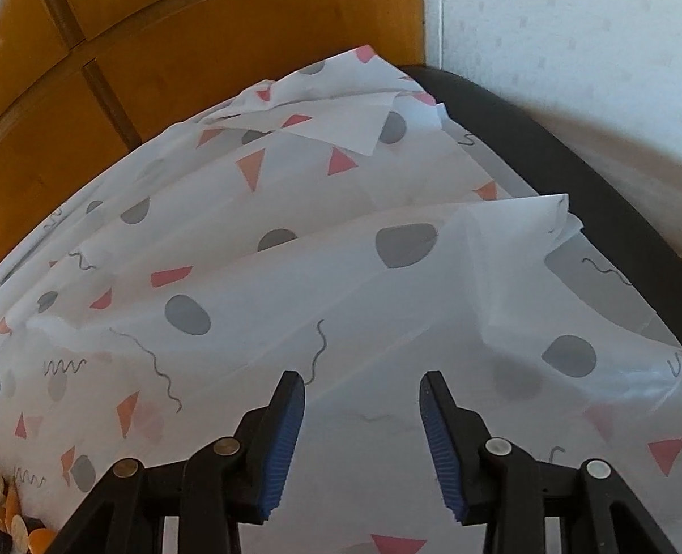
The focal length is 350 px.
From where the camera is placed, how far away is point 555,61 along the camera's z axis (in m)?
0.249

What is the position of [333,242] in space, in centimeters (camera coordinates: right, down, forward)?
(-0.4, -1.8, 18.0)

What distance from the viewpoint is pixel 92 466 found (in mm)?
184

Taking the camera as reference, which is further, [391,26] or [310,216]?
[391,26]

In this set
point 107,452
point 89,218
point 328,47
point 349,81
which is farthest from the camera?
point 328,47

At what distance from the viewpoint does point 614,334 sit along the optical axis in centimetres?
15.5

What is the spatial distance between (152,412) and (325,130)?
0.831ft

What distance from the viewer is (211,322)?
0.663ft

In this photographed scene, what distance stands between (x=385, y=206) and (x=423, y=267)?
96 mm

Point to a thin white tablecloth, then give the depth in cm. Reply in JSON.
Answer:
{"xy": [369, 289], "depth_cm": 18.5}

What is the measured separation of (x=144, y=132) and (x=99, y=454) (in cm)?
32.3

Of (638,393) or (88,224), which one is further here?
(88,224)

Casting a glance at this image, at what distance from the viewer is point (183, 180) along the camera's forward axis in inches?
10.32

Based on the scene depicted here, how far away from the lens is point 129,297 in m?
0.240

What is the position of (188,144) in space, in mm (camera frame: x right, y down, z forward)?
(-165, -142, 330)

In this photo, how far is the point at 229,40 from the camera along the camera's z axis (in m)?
0.295

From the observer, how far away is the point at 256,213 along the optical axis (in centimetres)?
26.7

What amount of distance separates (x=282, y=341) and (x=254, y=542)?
0.407 feet
